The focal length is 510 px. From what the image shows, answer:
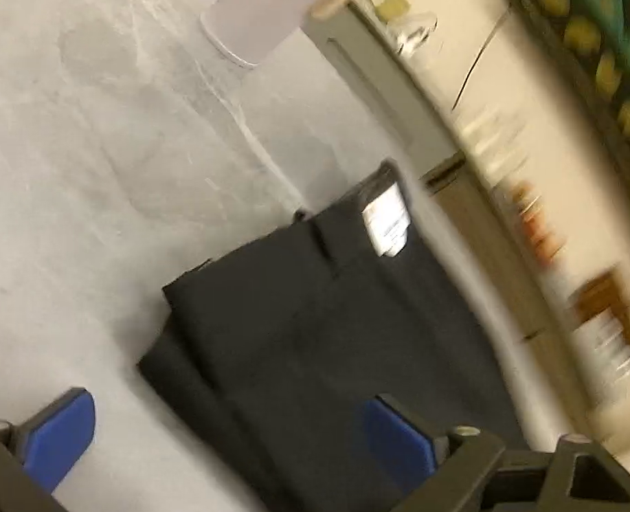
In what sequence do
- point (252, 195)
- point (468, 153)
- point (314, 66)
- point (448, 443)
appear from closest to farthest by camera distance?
point (448, 443) → point (252, 195) → point (314, 66) → point (468, 153)

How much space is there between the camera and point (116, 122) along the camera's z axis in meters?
0.220

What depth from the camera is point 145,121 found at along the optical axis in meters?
0.237

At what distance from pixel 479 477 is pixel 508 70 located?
1.757 metres

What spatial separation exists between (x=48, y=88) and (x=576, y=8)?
65.82 inches

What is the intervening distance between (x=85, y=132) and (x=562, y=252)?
1.840m

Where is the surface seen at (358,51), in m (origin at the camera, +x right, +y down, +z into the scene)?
(0.141, -0.584, 1.394)

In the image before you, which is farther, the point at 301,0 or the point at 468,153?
the point at 468,153

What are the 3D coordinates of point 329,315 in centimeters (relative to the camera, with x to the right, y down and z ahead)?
(0.8, 3.0, 25.9)

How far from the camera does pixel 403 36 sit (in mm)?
1472

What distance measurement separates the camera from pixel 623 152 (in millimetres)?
1458

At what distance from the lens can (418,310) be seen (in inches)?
13.97

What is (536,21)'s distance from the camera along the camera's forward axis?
1413mm

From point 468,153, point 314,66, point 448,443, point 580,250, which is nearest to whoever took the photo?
point 448,443

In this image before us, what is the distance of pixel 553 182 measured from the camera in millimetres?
1663

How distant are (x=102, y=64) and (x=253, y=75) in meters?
0.155

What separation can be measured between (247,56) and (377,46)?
1.131 meters

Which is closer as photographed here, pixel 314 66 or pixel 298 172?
pixel 298 172

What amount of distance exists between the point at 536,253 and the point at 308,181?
1.368 meters

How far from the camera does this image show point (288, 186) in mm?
316

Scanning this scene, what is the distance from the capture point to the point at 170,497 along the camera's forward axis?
14.8 cm

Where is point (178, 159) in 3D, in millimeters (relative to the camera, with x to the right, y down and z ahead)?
(-66, -48, 241)

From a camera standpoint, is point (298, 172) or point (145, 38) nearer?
point (145, 38)
